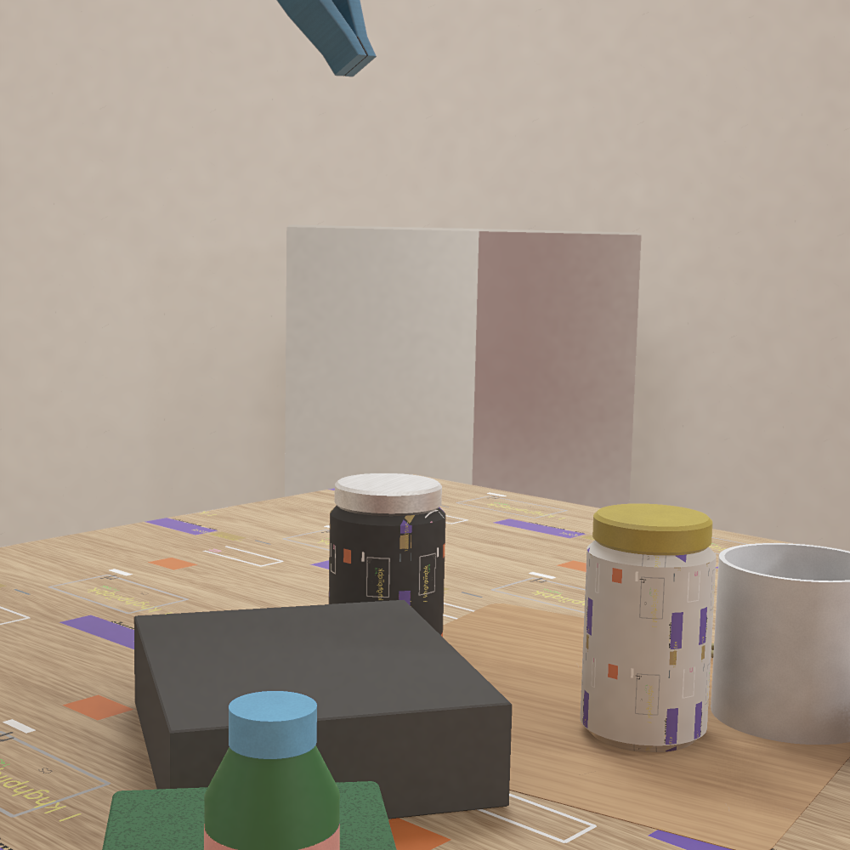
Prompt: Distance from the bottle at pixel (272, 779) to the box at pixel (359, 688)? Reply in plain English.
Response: The direct distance between the box at pixel (359, 688) and the bottle at pixel (272, 779) works out to 19.2 cm.

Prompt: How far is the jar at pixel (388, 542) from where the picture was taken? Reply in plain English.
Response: The jar at pixel (388, 542) sits 82.4 cm from the camera.

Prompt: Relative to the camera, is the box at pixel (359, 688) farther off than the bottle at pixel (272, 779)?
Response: yes

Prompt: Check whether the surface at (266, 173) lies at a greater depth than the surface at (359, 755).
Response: yes

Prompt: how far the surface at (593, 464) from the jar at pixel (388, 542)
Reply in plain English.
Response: The straight-line distance between the surface at (593, 464) and the jar at pixel (388, 542) is 178.6 cm.

